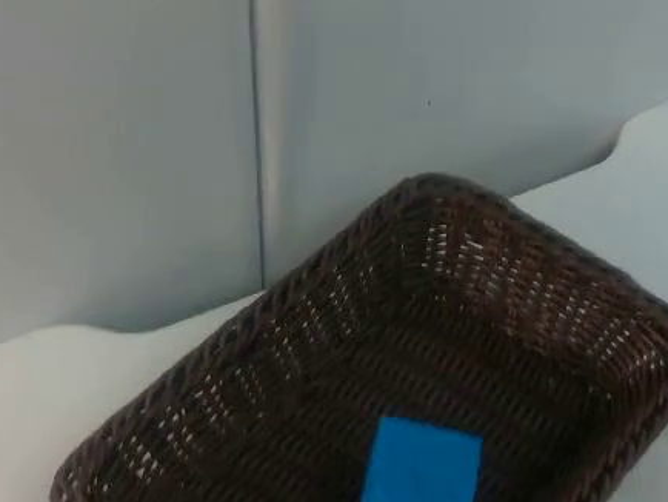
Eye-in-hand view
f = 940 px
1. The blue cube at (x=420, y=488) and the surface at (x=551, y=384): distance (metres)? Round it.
distance from the blue cube at (x=420, y=488) to the surface at (x=551, y=384) is roughly 0.14 m
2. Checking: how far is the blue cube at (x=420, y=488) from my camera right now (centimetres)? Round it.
The z-distance from the camera to the blue cube at (x=420, y=488) is 41 cm.
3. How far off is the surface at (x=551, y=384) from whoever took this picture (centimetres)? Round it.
Seen from the camera, the surface at (x=551, y=384) lies at a depth of 52 cm.
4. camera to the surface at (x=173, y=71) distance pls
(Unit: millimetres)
Relative to the camera, the surface at (x=173, y=71) sits at a depth of 458 mm.
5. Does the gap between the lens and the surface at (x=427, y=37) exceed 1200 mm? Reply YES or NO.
NO
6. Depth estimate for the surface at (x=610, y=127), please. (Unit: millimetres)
The range from the camera to the surface at (x=610, y=127) is 683 mm.
